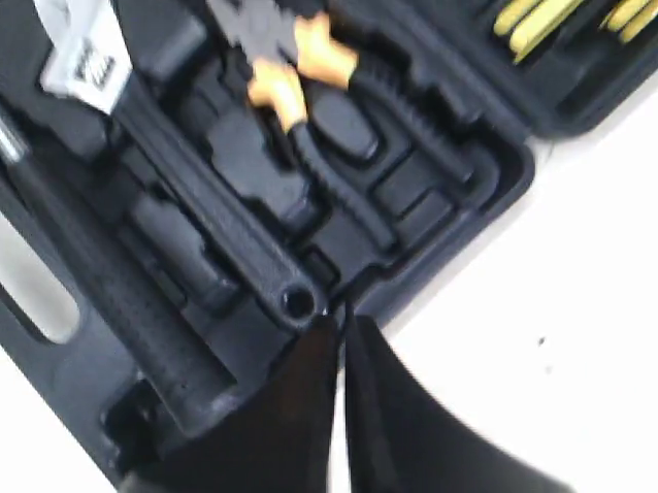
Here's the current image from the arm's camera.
Prompt: How far is the wrench at (204, 204) to the toolbox at (495, 185), in metres?
Response: Just about 0.117 m.

Prompt: How far off is the hammer handle at (111, 299) from the spot at (537, 251), in metres?
Response: 0.176 m or so.

Prompt: How far away from the viewer does the toolbox at (495, 185) sit, in metres?
Response: It's 0.198 m away.

Prompt: What is the depth value of the hammer handle at (111, 299), in metres?
Response: That's 0.201 m.

Prompt: The spot at (330, 96) closer than 0.1 m to the lens?
Response: Nope.

Prompt: If I'm looking through this camera, how far away is the wrench at (204, 204), in metres?
Response: Close to 0.211 m.

Prompt: What's the range from the camera to the spot at (73, 99), in metres?
Response: I'd say 0.218 m.

